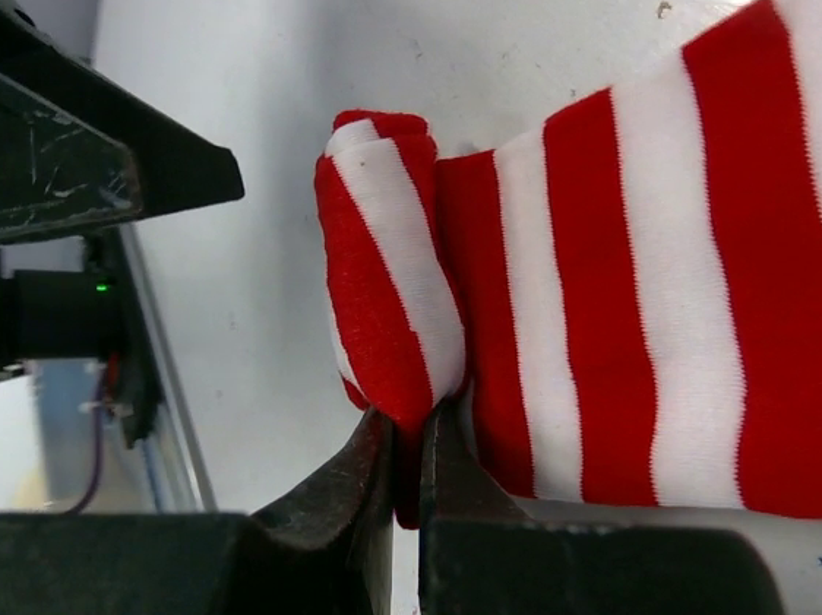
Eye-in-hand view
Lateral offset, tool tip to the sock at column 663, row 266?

4.5 centimetres to the right.

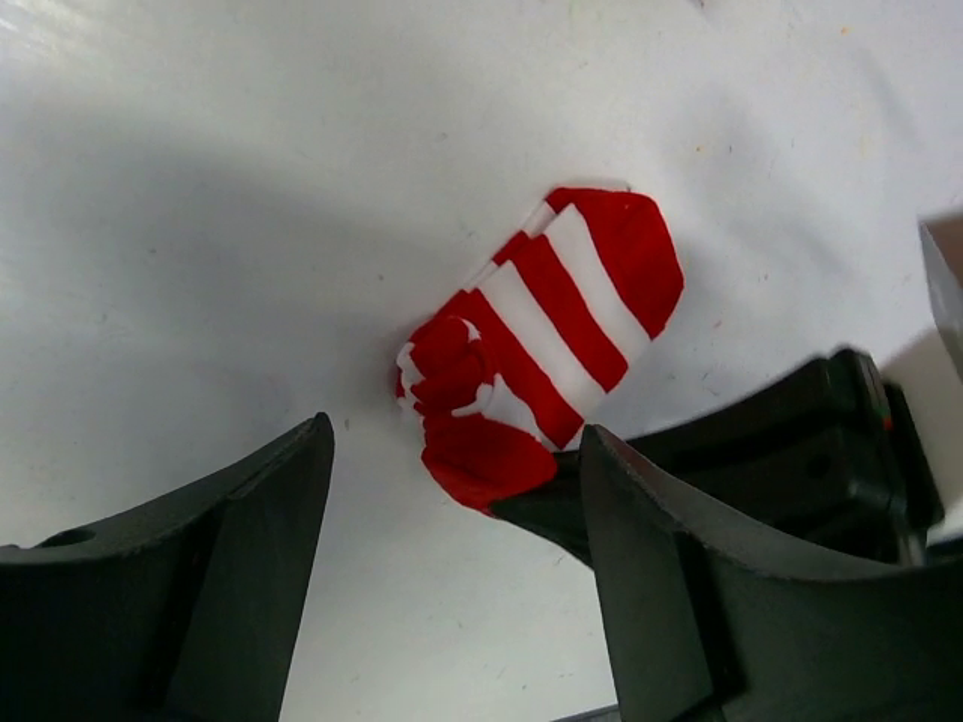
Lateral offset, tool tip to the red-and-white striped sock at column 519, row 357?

2.1 centimetres to the right.

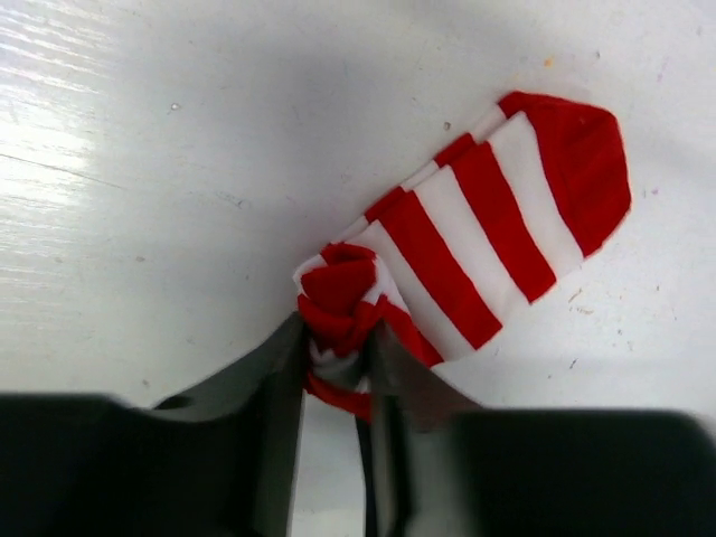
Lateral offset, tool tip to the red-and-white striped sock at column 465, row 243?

4.8 centimetres to the right.

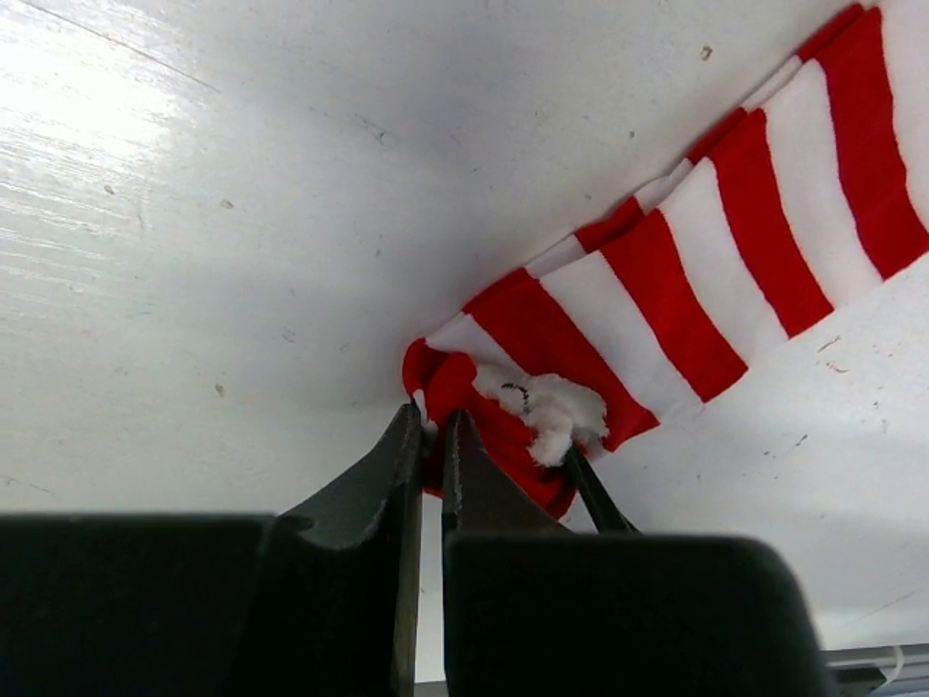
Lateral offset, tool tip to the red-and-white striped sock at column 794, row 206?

9.4 centimetres to the right.

